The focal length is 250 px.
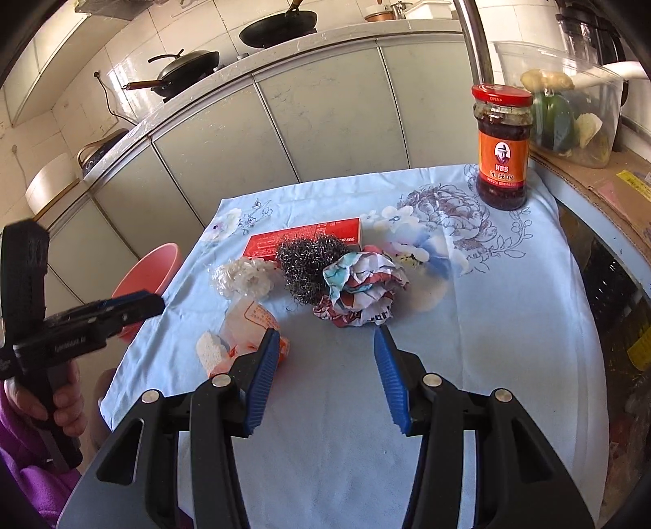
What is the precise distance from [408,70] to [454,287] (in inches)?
30.60

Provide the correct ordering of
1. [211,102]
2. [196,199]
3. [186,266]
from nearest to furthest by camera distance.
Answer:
[186,266] < [211,102] < [196,199]

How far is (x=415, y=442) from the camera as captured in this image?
12.3 cm

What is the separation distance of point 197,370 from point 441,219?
0.997 ft

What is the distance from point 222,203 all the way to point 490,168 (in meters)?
0.45

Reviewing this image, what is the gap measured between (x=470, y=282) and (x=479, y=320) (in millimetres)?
38

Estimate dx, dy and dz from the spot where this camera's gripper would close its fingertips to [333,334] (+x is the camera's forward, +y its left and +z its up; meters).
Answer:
(0.074, -0.004, -0.018)

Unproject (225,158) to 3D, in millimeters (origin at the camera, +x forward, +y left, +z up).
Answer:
(713, 327, 356)

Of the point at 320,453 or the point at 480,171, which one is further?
the point at 480,171

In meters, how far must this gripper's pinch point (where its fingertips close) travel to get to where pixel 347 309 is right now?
0.05

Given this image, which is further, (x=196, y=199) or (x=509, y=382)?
(x=196, y=199)

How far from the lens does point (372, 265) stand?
18.4 cm

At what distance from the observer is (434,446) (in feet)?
0.16

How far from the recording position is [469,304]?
178 millimetres

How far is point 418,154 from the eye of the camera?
80.2cm

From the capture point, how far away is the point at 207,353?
0.666ft

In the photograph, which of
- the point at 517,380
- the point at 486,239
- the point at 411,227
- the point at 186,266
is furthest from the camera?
the point at 186,266

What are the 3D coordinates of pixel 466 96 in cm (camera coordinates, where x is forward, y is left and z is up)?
(64.7, -51.1, 62.7)

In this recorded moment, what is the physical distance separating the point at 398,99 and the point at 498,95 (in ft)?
2.15

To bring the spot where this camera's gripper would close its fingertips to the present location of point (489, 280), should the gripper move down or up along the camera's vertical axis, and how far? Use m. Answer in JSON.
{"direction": "up", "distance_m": 0.026}

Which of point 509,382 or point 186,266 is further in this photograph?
point 186,266

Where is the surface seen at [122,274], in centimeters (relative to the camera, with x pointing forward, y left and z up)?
(75.9, 81.3, -2.6)

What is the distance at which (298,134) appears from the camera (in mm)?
705

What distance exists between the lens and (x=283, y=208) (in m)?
0.36

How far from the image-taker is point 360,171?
0.82 meters

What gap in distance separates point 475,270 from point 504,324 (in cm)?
6.0

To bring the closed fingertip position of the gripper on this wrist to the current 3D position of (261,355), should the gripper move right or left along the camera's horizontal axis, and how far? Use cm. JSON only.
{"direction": "left", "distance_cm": 2.8}
